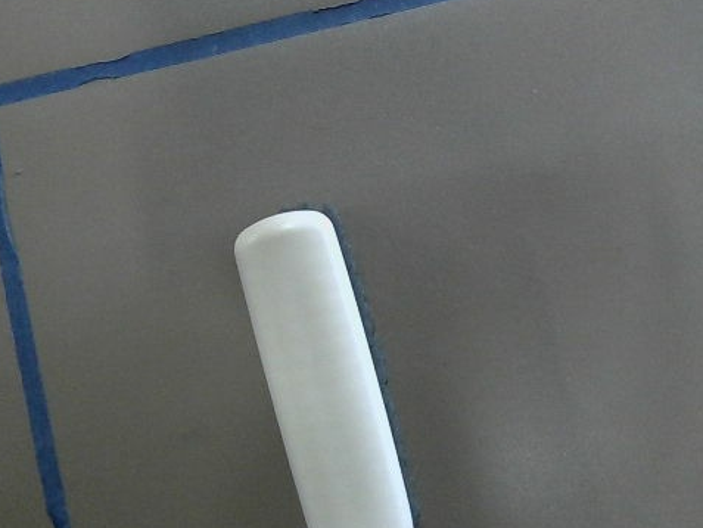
Could you estimate how far the point at (588,449) is from the camera?
1) 2514 millimeters
2) 1238 millimeters
3) 610 millimeters
4) 300 millimeters
-> 4
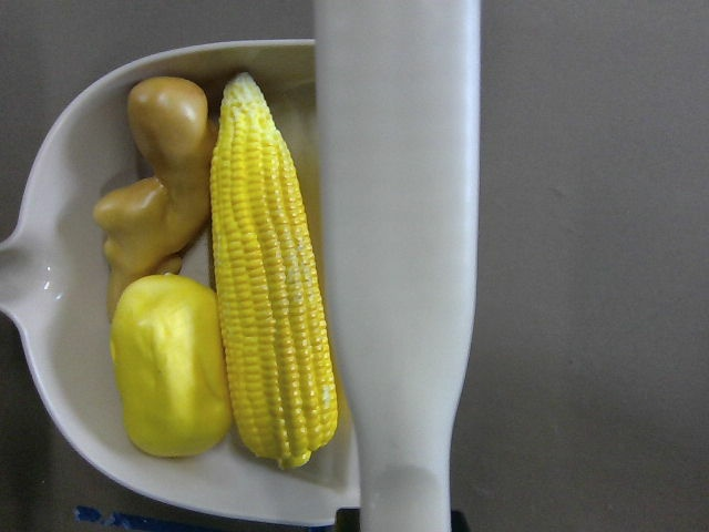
Could you estimate how far the point at (17,385) is from the camera?
1) 486 millimeters
2) 320 millimeters
-> 2
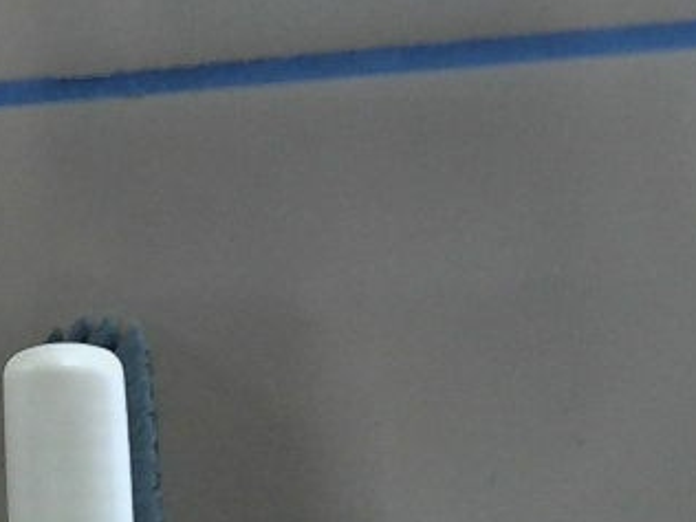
Could you estimate how far the point at (567,109) is from the camera?
1) 365 millimeters
2) 670 millimeters
3) 199 millimeters
4) 1231 millimeters
-> 1
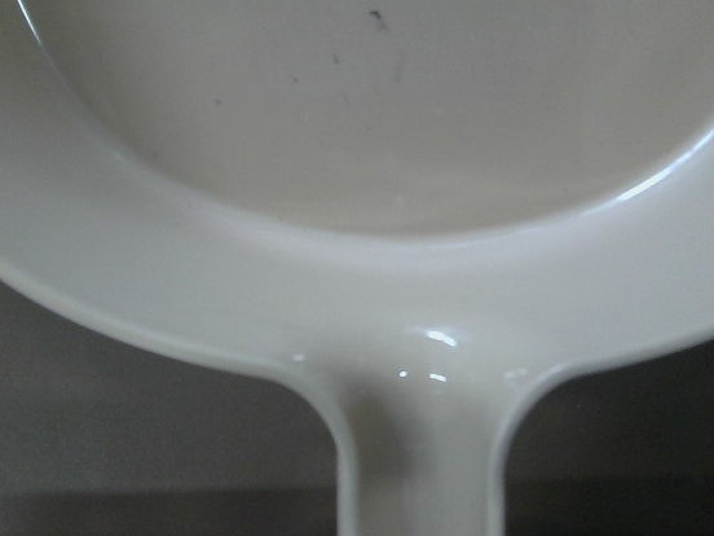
Could you estimate how far the point at (80,408) is from the camera?
1) 52 millimeters
2) 220 millimeters
3) 107 millimeters
4) 25 millimeters
-> 2
